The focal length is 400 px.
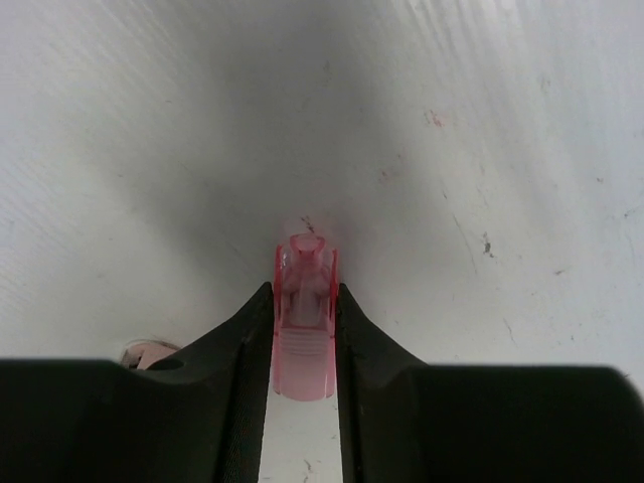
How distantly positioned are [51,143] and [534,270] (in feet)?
0.538

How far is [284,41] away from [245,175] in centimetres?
4.0

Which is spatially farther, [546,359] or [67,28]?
[546,359]

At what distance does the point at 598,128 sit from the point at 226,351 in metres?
0.115

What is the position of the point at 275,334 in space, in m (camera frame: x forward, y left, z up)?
(0.150, 0.018, -0.033)

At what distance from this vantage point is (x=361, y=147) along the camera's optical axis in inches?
4.50

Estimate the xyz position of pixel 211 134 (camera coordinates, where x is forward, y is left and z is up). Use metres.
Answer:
(0.113, 0.032, 0.033)

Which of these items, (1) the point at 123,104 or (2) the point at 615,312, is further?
(2) the point at 615,312

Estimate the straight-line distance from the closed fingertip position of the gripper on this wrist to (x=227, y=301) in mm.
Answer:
32

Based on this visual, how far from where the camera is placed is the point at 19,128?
11.4cm

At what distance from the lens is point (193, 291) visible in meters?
0.153

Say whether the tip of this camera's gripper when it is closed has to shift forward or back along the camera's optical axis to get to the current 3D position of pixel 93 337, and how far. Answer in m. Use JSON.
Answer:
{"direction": "forward", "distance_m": 0.025}

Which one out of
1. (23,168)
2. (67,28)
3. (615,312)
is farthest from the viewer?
(615,312)

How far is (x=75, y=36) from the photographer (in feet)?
0.322

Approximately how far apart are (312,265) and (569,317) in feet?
0.349

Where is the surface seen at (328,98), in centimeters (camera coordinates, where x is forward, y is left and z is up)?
(10.6, -0.2, 4.0)

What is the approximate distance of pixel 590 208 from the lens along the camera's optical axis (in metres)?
0.124

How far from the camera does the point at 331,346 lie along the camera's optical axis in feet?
0.504

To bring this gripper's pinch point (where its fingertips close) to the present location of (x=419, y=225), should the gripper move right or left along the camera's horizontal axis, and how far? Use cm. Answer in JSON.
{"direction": "right", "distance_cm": 3.8}

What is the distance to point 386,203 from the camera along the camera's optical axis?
126mm

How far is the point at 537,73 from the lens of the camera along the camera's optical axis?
0.329 ft

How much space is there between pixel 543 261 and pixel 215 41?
0.412 feet

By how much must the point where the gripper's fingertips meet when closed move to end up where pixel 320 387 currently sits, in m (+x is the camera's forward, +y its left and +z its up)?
(0.016, -0.006, -0.043)

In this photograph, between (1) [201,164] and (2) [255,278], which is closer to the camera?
(1) [201,164]

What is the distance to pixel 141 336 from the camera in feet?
0.566

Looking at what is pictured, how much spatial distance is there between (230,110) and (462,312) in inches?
4.44

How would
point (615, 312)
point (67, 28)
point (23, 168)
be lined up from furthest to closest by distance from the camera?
point (615, 312) > point (23, 168) > point (67, 28)
